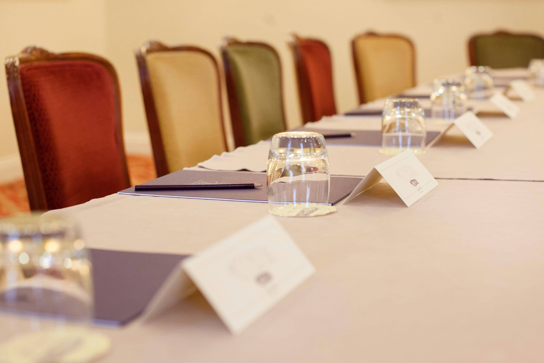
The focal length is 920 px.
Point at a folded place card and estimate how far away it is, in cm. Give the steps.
Pixel: (240, 274)
Endpoints: (145, 313), (302, 253)
Size in the image = √((302 − 145)² + (313 − 253)²) = 168 px
True size ≈ 13.9 cm
Depth = focal length × true size / size in the image = 920 × 13.9 / 168 = 76.1 cm
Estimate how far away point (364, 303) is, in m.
0.794
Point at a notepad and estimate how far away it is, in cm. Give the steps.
Pixel: (233, 195)
Endpoints: (120, 191), (353, 188)
Size in the image = √((353 − 120)² + (191 − 188)²) = 233 px
True size ≈ 29.3 cm
Depth = focal length × true size / size in the image = 920 × 29.3 / 233 = 115.7 cm
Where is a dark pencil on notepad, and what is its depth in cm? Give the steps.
Pixel: (197, 186)
Endpoints: (134, 187), (261, 185)
Size in the image = √((261 − 134)² + (187 − 185)²) = 127 px
True size ≈ 15.7 cm
Depth = focal length × true size / size in the image = 920 × 15.7 / 127 = 113.7 cm
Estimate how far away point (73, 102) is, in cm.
142.9
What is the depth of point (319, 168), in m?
1.028
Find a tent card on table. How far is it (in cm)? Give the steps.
Pixel: (399, 178)
Endpoints: (353, 189), (432, 176)
Size in the image = √((432 − 353)² + (189 − 176)²) = 80 px
True size ≈ 9.3 cm
Depth = focal length × true size / size in the image = 920 × 9.3 / 80 = 107.0 cm
